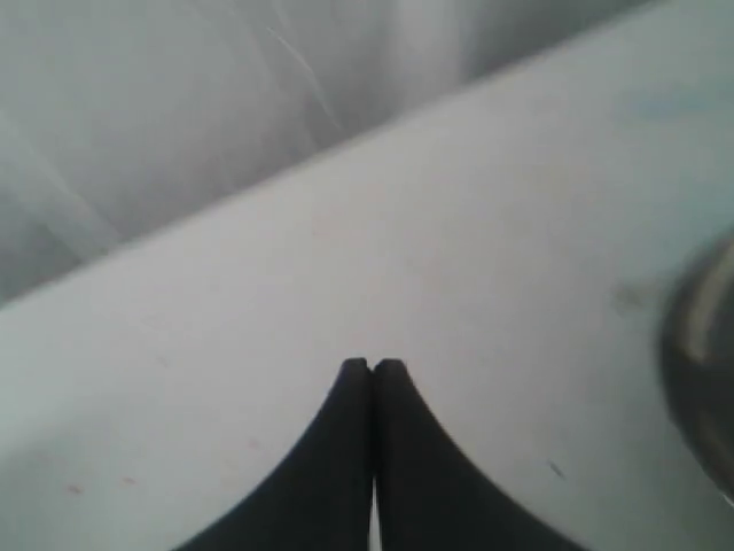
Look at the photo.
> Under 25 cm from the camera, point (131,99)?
no
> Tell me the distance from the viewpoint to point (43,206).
64.6 cm
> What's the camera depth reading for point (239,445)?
37.8 cm
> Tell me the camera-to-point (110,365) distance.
49.8 cm
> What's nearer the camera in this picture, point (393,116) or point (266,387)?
point (266,387)
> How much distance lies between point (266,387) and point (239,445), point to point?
4.6 cm
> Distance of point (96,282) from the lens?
62.5 cm
